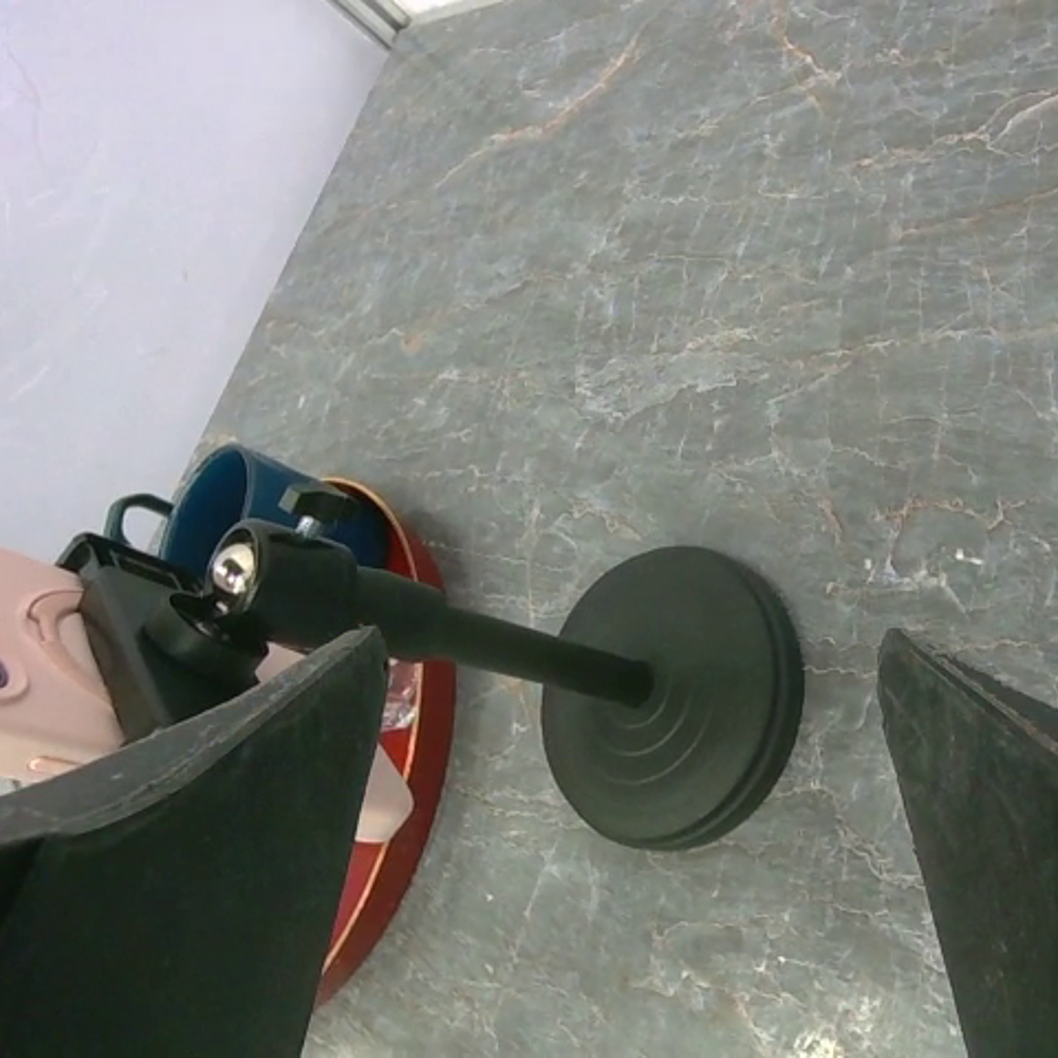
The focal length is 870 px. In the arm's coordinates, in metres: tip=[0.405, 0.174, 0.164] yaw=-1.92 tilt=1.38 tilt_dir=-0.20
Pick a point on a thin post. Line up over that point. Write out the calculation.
Thin post: pixel (452, 640)
Where the gripper would land: (937, 780)
Error right in the picture ≈ -0.096 m
Error up in the picture ≈ 0.034 m
Picture right, in the arm's axes = (cos(yaw), sin(yaw)) = (cos(-1.92), sin(-1.92)) = (-0.342, -0.940)
Picture up, in the arm's axes = (-sin(yaw), cos(yaw)) = (0.940, -0.342)
Move = error right × picture right + error up × picture up = -0.096 × (-0.342, -0.940) + 0.034 × (0.940, -0.342) = (0.065, 0.079) m
Goal = tip + move = (0.405, 0.174) + (0.065, 0.079) = (0.470, 0.253) m
Length of the move = √(0.065² + 0.079²) = 0.102 m
Already lined up (within 0.02 m)? 0.102 ≥ 0.02, so no
